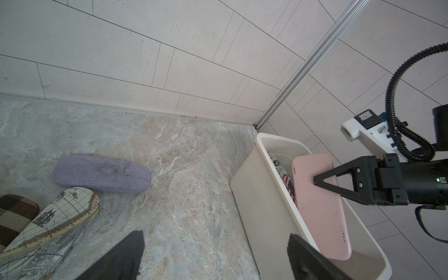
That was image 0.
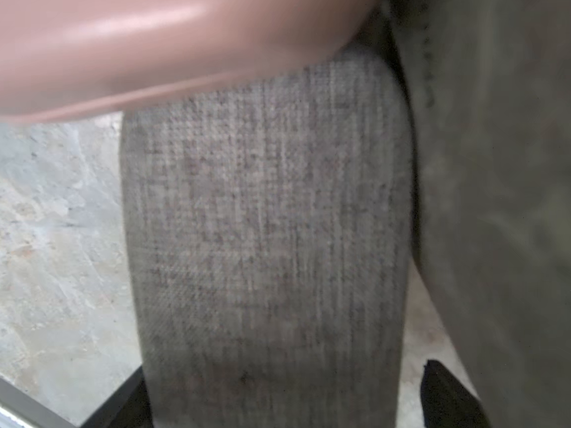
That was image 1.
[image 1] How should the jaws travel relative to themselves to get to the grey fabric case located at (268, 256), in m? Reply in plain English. Approximately 0.004 metres to the left, 0.047 metres up and 0.010 metres back.
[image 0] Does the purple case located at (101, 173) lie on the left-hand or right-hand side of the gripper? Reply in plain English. Hmm, left.
